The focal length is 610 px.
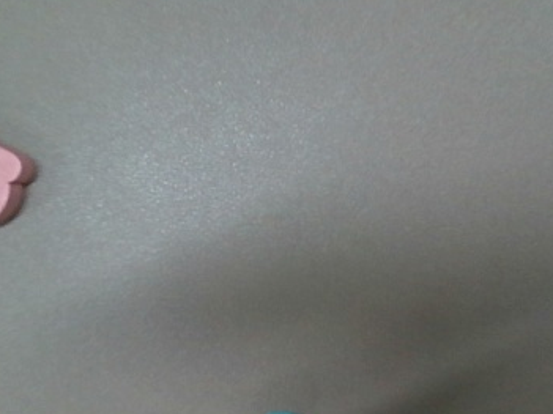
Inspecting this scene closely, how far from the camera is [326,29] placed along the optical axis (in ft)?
0.572

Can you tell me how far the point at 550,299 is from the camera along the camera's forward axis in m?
0.171

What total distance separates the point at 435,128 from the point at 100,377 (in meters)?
0.119

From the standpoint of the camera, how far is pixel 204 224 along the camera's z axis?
0.569 ft

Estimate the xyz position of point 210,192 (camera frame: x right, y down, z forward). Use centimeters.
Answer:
(-1.8, -0.4, 17.4)

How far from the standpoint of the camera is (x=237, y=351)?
0.172m

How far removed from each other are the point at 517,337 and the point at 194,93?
115 mm

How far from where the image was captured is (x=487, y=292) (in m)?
0.171

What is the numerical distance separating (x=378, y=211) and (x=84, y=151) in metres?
0.084

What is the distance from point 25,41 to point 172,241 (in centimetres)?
6.8

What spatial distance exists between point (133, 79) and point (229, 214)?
0.046 meters

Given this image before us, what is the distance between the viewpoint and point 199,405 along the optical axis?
172 mm

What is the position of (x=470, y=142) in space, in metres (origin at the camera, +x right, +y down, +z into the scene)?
(0.055, -0.018, 0.173)

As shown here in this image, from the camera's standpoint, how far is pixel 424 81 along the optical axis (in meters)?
0.173

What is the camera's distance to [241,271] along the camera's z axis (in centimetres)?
17.3

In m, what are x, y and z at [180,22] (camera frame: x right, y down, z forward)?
(-0.026, -0.050, 0.175)

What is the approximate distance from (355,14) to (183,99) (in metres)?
0.053

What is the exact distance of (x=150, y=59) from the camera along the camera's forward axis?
0.175m
